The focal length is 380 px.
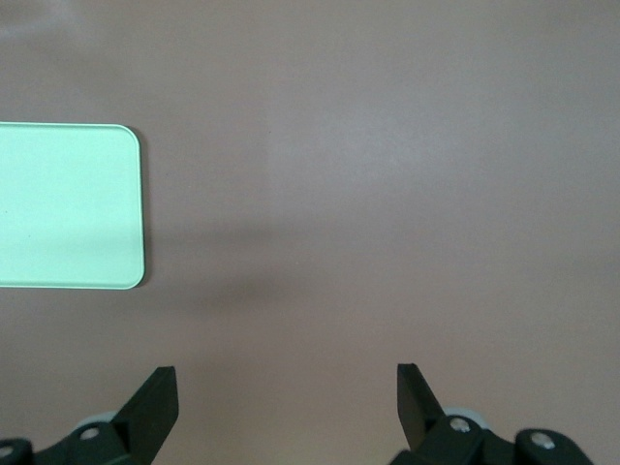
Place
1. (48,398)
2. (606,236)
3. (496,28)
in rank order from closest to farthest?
1. (496,28)
2. (606,236)
3. (48,398)

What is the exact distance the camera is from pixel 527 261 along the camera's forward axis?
0.618m

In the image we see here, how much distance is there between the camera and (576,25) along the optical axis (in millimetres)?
567

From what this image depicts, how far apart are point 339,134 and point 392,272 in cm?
24.1

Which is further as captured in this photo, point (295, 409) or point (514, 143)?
point (295, 409)

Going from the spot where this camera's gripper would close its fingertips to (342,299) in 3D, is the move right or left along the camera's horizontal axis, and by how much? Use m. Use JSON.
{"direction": "right", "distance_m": 0.061}

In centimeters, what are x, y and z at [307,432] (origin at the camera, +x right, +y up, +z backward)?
(-0.9, -35.3, -66.3)

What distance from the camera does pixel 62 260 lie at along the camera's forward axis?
619 mm

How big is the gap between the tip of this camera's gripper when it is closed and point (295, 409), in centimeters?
55.3

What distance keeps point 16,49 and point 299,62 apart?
438 mm

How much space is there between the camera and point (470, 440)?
9.8 cm

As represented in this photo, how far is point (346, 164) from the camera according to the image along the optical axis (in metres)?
0.598

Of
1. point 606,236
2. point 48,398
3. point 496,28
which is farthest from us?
point 48,398

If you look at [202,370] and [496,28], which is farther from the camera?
[202,370]

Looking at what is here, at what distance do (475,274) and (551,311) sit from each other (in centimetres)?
14.9

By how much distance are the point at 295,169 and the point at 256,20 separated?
23.2 cm

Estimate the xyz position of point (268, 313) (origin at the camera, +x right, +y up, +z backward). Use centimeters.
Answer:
(-7.4, -13.4, -63.3)

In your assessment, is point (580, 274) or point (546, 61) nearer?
point (546, 61)

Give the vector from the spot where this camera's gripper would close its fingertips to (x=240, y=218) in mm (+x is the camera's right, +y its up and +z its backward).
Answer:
(-106, 85, -447)

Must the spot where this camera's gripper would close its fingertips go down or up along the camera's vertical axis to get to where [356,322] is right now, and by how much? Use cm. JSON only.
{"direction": "down", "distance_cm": 8.9}

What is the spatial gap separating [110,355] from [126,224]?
233mm

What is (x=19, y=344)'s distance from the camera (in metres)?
0.643

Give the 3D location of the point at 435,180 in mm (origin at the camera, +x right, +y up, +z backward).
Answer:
(197, 86, -601)

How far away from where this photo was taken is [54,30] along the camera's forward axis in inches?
22.49

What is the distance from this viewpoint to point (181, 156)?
597mm

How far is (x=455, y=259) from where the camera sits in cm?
61.8

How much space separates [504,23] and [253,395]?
728 millimetres
